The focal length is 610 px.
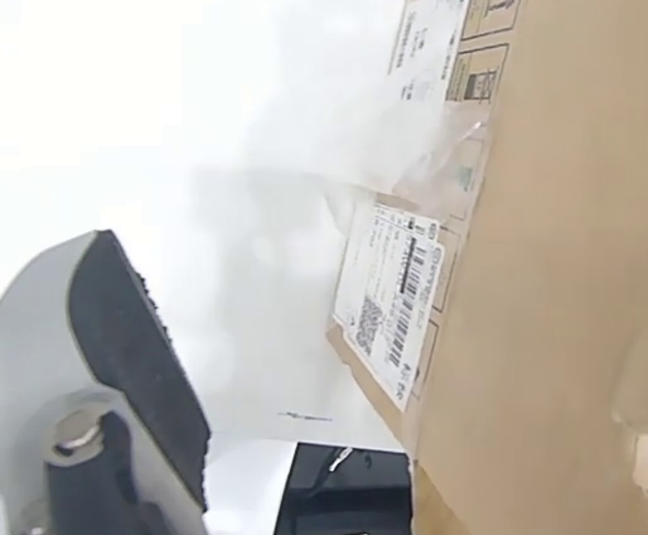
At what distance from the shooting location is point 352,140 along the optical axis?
1.222ft

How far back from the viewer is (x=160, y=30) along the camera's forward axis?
1.108 feet

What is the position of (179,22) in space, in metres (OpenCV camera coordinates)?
(-0.077, -0.132, 0.338)

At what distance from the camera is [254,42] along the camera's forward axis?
0.35 metres

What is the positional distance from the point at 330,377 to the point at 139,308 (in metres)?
0.30

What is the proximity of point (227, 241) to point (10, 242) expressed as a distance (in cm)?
11.0

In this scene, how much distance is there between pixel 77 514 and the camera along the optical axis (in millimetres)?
76

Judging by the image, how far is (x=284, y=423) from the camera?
0.40 meters

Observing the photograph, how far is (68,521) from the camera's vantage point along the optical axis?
0.08 metres

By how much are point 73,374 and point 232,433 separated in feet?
1.05

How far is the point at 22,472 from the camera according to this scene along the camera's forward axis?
89 millimetres

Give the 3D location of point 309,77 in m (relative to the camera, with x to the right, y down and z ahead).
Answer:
(-0.008, -0.112, 0.359)

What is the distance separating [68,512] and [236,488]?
683 mm

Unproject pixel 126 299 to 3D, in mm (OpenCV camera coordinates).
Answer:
(-34, 6, 112)

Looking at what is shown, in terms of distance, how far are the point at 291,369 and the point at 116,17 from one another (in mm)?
224

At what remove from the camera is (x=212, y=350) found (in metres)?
0.38

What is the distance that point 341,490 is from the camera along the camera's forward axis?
0.88 meters
